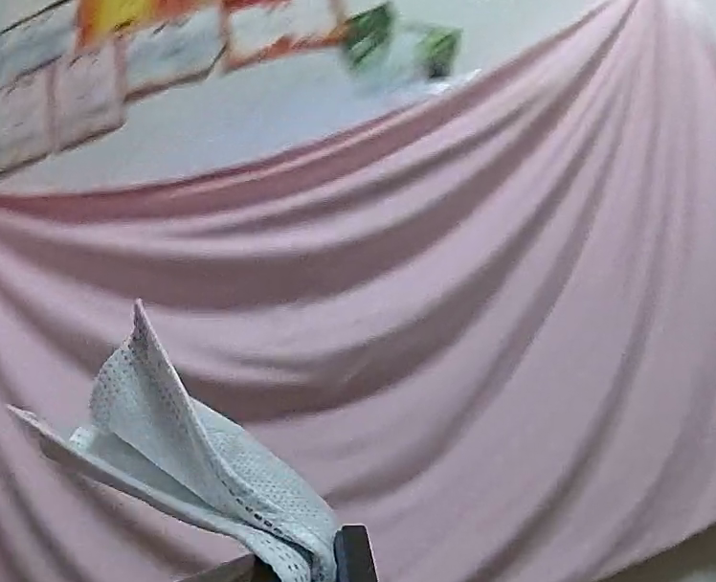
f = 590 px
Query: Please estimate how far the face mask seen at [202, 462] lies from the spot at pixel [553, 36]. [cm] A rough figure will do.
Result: roughly 124 cm
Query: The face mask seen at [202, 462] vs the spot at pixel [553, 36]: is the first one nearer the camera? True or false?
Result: true
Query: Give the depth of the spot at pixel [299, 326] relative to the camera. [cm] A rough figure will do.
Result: roughly 107 cm
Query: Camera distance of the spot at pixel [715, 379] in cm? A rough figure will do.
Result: roughly 94 cm
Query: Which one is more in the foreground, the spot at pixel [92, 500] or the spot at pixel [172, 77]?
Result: the spot at pixel [92, 500]
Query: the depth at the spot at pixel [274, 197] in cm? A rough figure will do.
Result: roughly 110 cm
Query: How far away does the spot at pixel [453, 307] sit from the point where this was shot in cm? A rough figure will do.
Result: roughly 104 cm
